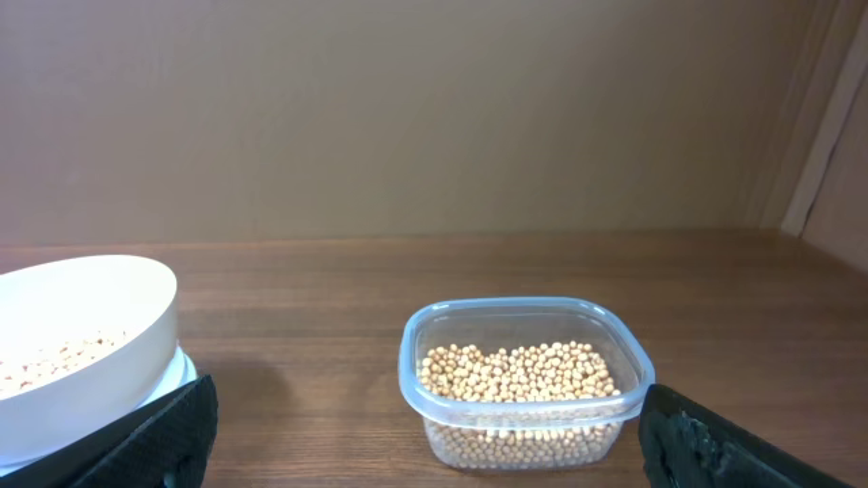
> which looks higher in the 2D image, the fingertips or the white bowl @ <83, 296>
the white bowl @ <83, 296>
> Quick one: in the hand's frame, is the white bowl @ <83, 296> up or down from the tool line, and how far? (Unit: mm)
down: 114
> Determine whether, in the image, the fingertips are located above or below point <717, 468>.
above
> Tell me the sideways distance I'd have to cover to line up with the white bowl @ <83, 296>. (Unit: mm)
left: 281
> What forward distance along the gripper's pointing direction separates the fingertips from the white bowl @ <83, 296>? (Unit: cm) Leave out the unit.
22.9
